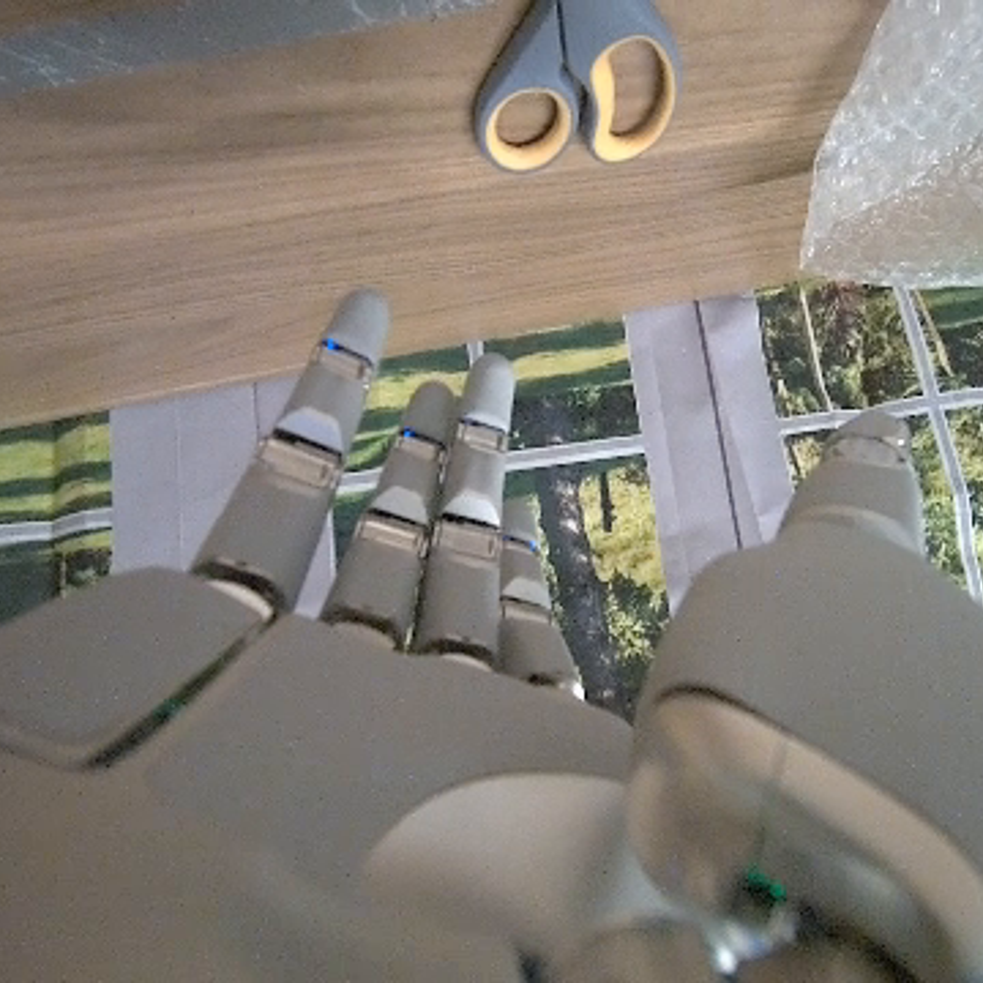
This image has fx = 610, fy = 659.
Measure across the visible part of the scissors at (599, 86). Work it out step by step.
Physical span ≈ 8.0 cm
Opposite edges: (481, 86), (675, 86)
Apparent span = 675 - 481 = 194 px
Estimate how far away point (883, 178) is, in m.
0.26
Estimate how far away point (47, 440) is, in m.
0.43
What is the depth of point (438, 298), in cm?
37.9
